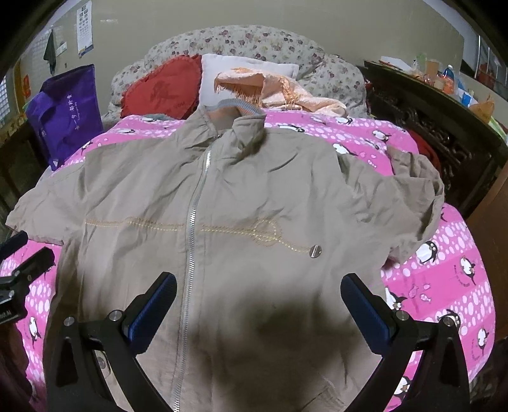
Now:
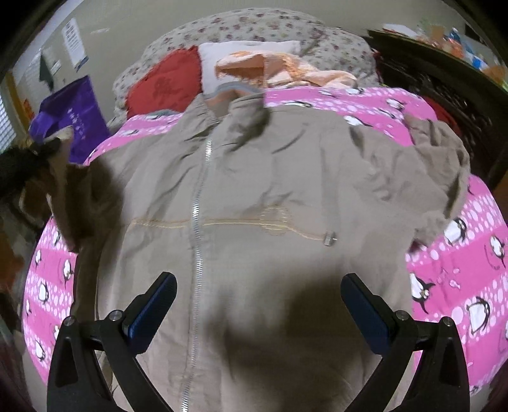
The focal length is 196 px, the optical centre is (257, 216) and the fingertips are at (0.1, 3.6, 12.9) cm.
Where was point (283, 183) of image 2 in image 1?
[276, 199]
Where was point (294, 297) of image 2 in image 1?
[280, 301]
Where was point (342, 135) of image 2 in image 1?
[331, 161]
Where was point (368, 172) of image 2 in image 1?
[351, 196]
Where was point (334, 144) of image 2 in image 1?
[323, 169]
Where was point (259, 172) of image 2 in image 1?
[254, 187]
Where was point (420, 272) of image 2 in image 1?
[393, 287]
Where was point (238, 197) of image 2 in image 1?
[234, 208]
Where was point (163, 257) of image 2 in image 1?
[156, 258]
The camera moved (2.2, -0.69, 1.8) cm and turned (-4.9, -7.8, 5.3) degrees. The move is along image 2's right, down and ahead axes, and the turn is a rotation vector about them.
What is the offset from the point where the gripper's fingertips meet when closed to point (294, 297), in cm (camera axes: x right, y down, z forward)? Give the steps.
Match in image 1: (280, 301)
Lens distortion: small
With the camera's turn undone = (280, 301) rotated by (4.9, 7.8, -5.3) degrees = (313, 280)
Shift in x = 313 - 294 = 19 px
Pixels from centre = 313 - 257 = 56 px
Depth = (focal length × move right - pixels from centre × move ahead) / shift = (196 × 2.2 - 56 × 1.8) / 19 = (431.2 - 100.8) / 19 = 330.4 / 19 = 17.4 cm
Right of the camera ≈ 3.5 cm
Down from the camera ≈ 7.7 cm
From the fingertips = (right, down, depth) - fingertips = (3.5, 7.7, 17.4) - (0.1, 3.6, 12.9) = (3.4, 4.1, 4.5) cm
Would the fingertips close on that exact spot? no
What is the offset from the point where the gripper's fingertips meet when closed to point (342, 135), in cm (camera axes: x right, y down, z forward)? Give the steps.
Match in image 1: (331, 161)
Lens distortion: too large to triangulate
Depth by eye ≈ 21.2 cm
Right of the camera ≈ 10.6 cm
Down from the camera ≈ -10.2 cm
From the fingertips = (right, down, depth) - fingertips = (10.6, -10.2, 21.2) - (0.1, 3.6, 12.9) = (10.5, -13.8, 8.3) cm
Would the fingertips close on that exact spot? no
